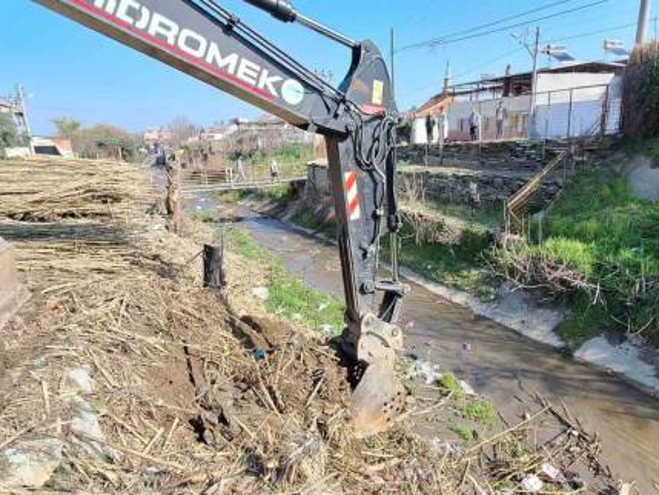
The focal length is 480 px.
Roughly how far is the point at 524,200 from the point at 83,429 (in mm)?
11335

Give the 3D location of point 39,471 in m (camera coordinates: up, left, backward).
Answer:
(-1.09, 1.42, -2.35)

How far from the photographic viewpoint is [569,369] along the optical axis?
647 cm

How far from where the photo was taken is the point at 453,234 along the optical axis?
10802 millimetres

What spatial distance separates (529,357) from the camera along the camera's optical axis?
6837 mm

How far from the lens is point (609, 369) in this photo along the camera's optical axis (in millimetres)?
6389

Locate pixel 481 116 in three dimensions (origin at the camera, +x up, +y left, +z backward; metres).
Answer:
(6.66, -7.71, -24.39)

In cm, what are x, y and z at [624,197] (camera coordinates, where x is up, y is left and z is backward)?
(108, -639, -1043)

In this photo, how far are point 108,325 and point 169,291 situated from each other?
46.3 inches

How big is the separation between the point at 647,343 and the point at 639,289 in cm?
75

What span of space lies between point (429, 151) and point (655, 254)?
40.6ft

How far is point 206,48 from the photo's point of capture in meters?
2.88

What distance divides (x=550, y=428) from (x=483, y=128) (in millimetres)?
22347

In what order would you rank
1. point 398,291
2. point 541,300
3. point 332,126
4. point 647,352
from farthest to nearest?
1. point 541,300
2. point 647,352
3. point 398,291
4. point 332,126

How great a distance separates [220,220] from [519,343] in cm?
1435

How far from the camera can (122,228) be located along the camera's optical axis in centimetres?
739

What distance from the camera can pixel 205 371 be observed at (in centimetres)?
416

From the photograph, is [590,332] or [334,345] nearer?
[334,345]

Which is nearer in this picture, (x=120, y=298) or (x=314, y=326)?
(x=120, y=298)

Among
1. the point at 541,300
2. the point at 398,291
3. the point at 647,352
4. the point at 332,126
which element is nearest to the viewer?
the point at 332,126

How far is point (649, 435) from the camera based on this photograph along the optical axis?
5.01 meters

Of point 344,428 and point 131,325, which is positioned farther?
point 131,325

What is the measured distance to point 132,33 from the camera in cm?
262
